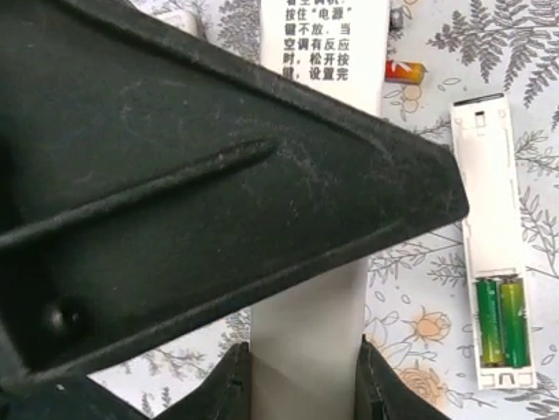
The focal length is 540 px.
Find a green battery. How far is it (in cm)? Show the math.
Position in the image: (488, 287)
Endpoints: (487, 279), (493, 366)
Size in the image = sqrt((493 - 487)**2 + (366 - 279)**2) = 87 px
Actual size ~ 4.5 cm
Distance from the camera = focal length * actual size / size in the image = 540 * 4.5 / 87 = 27.9 cm
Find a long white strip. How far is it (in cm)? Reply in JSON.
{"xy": [324, 0], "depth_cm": 10.9}
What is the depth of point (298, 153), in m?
0.09
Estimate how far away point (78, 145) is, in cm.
8.8
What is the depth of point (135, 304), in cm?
9.5
